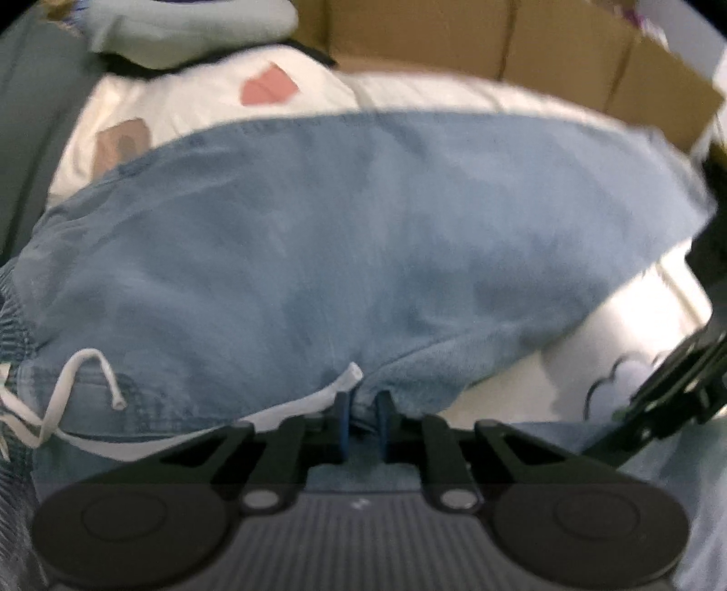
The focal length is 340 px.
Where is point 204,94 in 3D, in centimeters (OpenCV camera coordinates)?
(-15.8, -22.2, 25.2)

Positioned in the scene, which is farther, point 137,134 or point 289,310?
point 137,134

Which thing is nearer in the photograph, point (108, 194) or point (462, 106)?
point (108, 194)

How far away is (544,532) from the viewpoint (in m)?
0.045

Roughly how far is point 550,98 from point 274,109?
0.417 m

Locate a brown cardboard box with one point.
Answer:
[522,41]

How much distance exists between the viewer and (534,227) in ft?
0.786

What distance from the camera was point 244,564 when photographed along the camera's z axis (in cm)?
4.1

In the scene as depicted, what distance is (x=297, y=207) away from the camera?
0.235 metres

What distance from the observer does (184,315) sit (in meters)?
0.185

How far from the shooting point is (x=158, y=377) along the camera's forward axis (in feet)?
0.565

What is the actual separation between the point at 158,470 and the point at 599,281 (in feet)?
0.963

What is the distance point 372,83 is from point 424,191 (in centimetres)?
20.2

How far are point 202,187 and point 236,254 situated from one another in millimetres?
78

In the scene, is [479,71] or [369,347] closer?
[369,347]

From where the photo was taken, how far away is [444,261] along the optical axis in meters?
0.223

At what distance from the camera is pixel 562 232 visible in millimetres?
239

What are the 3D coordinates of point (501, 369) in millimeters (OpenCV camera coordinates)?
(84, 32, 190)
